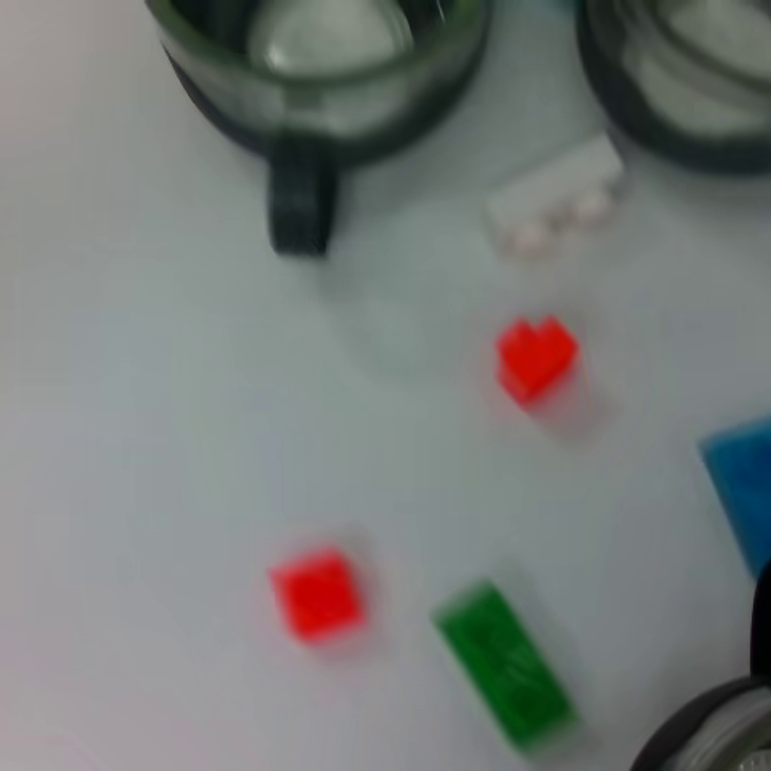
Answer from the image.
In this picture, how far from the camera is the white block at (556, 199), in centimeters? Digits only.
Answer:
24
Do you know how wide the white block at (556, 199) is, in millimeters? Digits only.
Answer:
16
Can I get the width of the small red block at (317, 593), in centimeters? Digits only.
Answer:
2
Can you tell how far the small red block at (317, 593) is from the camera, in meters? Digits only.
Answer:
0.22
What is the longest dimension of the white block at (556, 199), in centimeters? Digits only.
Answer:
4
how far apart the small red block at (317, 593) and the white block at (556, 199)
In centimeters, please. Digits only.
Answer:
11
